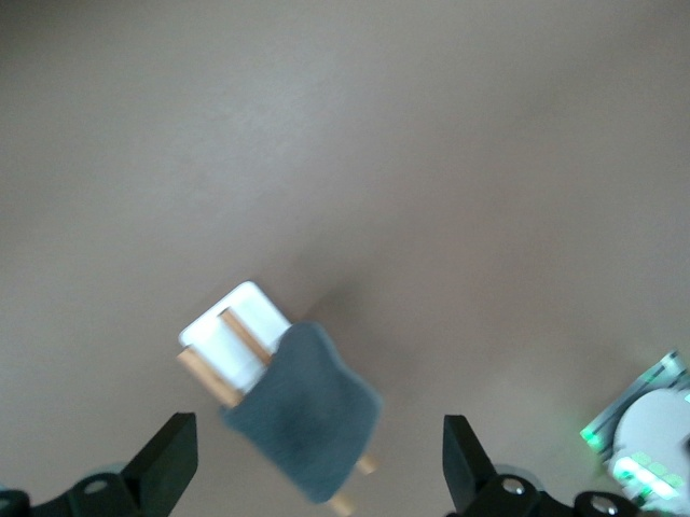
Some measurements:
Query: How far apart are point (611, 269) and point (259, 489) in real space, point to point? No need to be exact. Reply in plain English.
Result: approx 58 centimetres
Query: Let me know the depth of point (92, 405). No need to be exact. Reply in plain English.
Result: The camera is 48 centimetres from point (92, 405).
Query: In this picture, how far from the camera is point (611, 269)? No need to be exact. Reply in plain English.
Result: About 60 centimetres from the camera.
